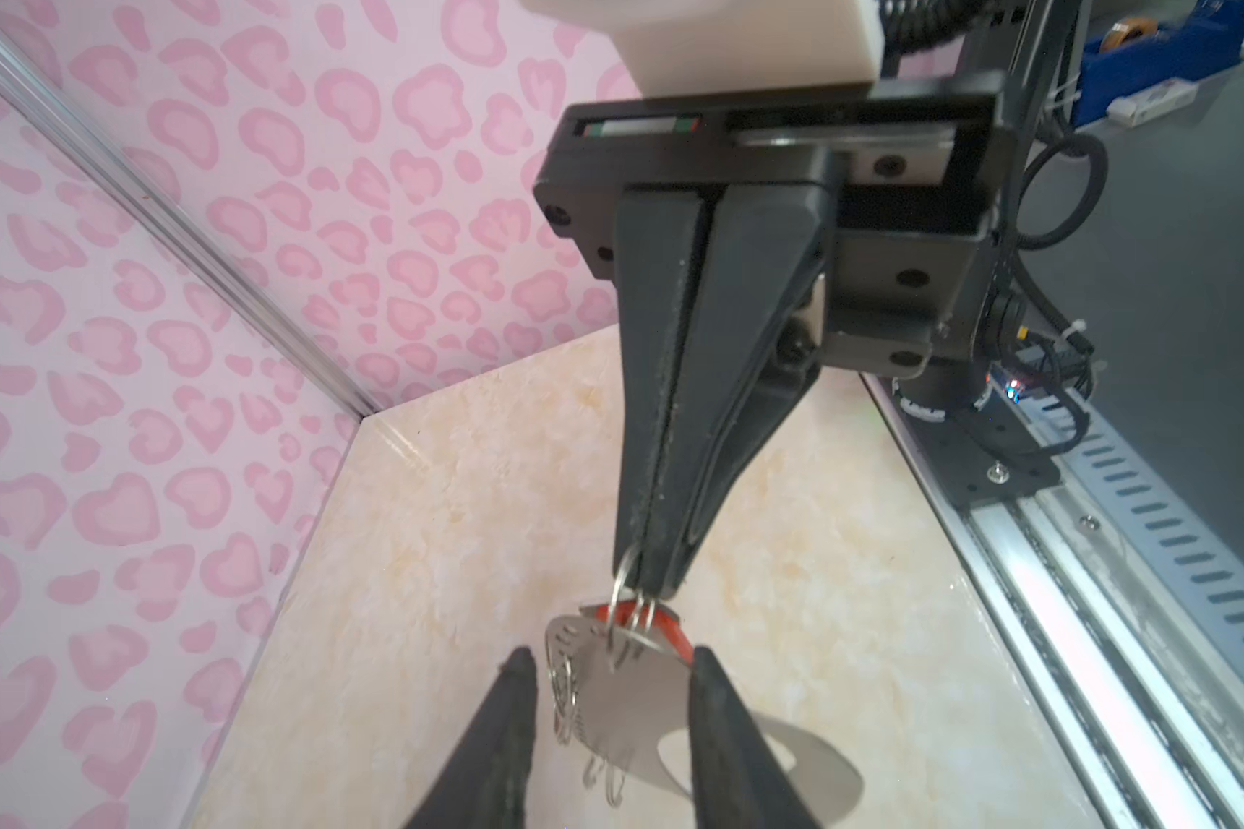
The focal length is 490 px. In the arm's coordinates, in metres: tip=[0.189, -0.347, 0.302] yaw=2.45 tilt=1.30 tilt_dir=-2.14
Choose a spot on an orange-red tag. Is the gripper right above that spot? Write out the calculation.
Orange-red tag: at (674, 635)
Where the gripper would land: (649, 715)
Offset right in the image: about 0.012 m
Offset up in the image: about 0.010 m
Image right, in the arm's axes = (cos(yaw), sin(yaw)) = (cos(2.45), sin(2.45)) = (-0.770, 0.638)
Image up, in the arm's axes = (-sin(yaw), cos(yaw)) = (-0.638, -0.770)
Move = offset right * image right + offset up * image up = 0.012 * (-0.770, 0.638) + 0.010 * (-0.638, -0.770) = (-0.016, 0.000) m
Target = tip + move = (0.189, -0.347) + (-0.016, 0.000) = (0.173, -0.347) m
Length of the move = sqrt((-0.016)^2 + 0.000^2) = 0.016 m
Lined up (within 0.02 m)? 0.016 < 0.02, so yes
